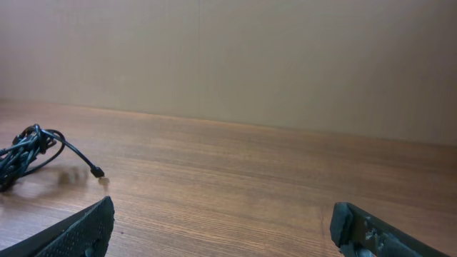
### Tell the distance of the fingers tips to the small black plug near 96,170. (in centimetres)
38.5 cm

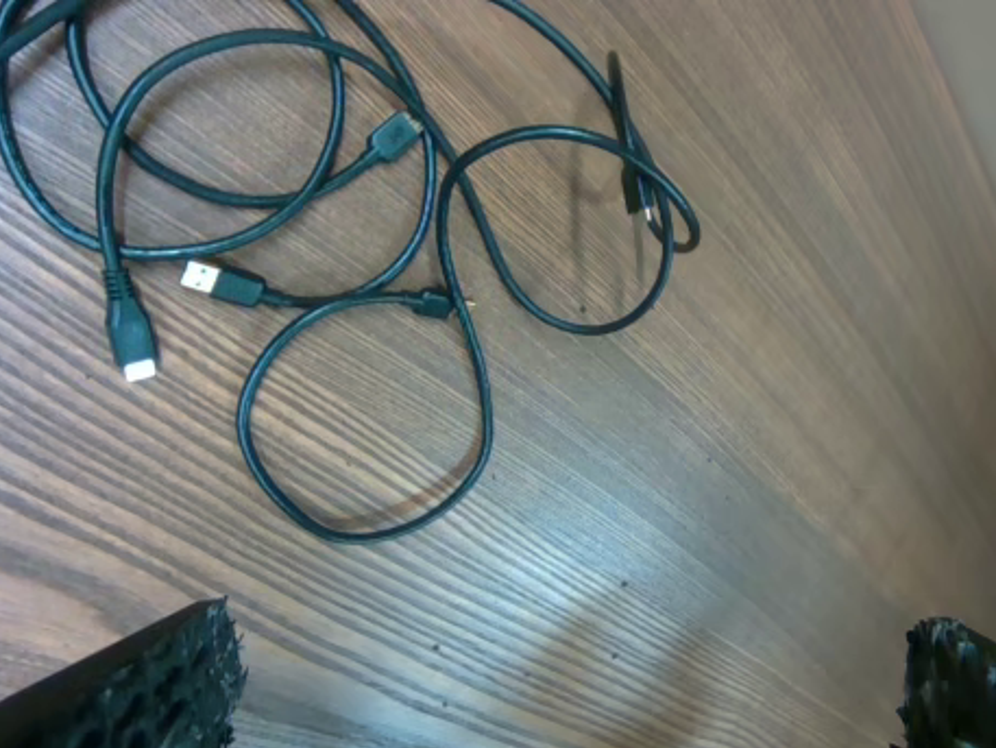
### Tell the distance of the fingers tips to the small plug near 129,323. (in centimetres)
25.9 cm

